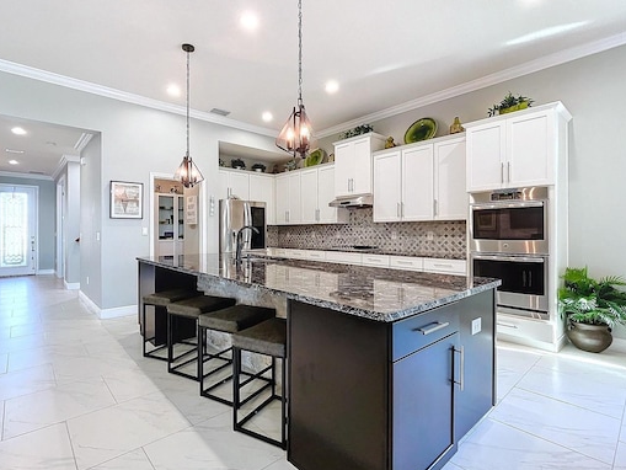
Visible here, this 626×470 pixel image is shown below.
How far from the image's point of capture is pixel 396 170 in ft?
15.5

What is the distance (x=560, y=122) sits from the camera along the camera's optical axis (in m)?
3.36

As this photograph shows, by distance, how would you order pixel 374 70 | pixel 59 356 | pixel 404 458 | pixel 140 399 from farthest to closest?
pixel 374 70
pixel 59 356
pixel 140 399
pixel 404 458

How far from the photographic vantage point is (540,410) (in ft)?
7.38

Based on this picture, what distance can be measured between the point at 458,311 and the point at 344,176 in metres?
3.92

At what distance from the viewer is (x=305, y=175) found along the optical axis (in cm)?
614

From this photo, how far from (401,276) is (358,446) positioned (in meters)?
1.05

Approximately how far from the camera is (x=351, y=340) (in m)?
1.38

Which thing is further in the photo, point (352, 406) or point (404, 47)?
point (404, 47)

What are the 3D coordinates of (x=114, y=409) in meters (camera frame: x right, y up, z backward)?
(-1.28, -1.12, -2.21)

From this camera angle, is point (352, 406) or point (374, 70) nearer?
point (352, 406)

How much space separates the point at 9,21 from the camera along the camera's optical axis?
2.88 metres

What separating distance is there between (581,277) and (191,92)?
4.90m

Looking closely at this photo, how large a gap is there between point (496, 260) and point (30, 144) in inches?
294

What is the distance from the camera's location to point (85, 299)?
549cm

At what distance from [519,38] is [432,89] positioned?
1.24 meters

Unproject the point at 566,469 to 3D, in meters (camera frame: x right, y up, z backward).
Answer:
(1.22, -1.12, -1.70)

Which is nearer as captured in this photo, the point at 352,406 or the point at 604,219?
the point at 352,406

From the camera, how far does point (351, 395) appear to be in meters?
1.39

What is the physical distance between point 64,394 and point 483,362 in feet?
9.13

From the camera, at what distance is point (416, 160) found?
4.51 m

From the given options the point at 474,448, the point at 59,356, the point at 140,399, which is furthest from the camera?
the point at 59,356

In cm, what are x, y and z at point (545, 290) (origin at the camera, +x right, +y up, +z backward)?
(220, -53, -330)
